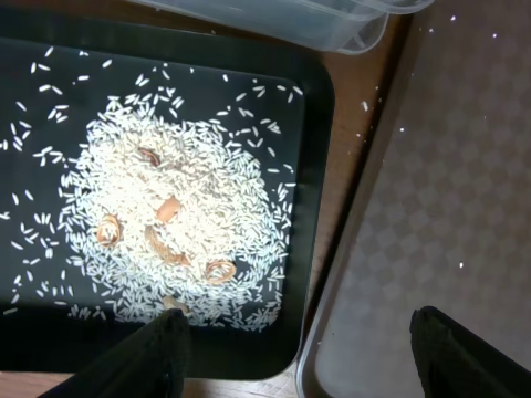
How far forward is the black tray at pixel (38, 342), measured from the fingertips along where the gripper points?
around 88 millimetres
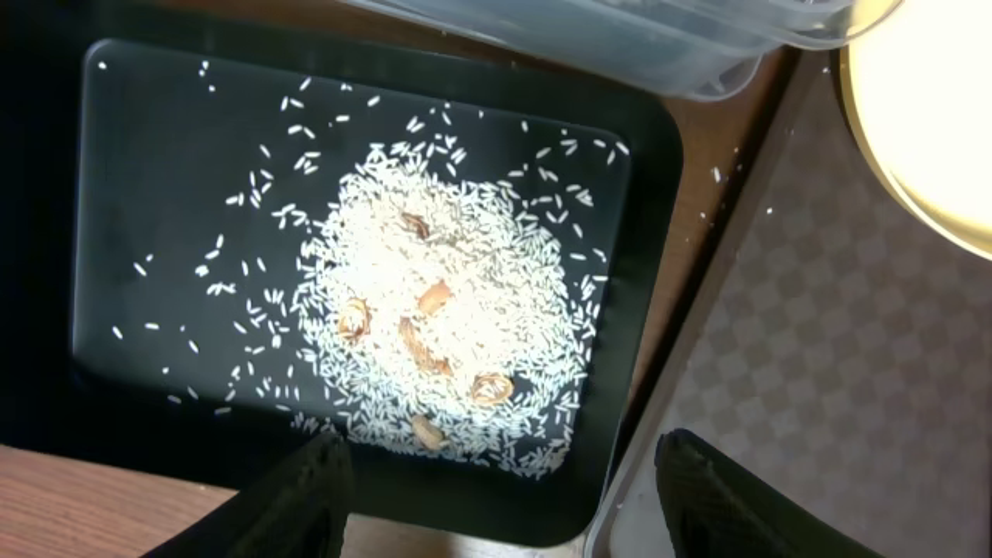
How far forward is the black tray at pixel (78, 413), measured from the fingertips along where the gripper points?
around 116 millimetres
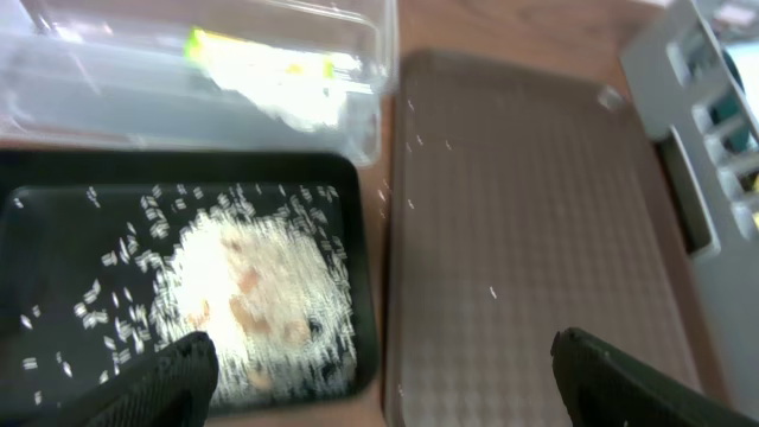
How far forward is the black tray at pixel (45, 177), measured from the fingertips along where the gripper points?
around 199 millimetres
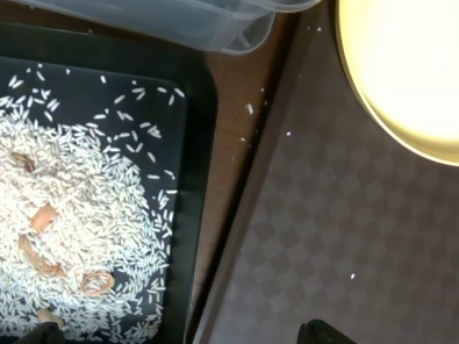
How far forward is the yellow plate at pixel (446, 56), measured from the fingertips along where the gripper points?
around 178 millimetres
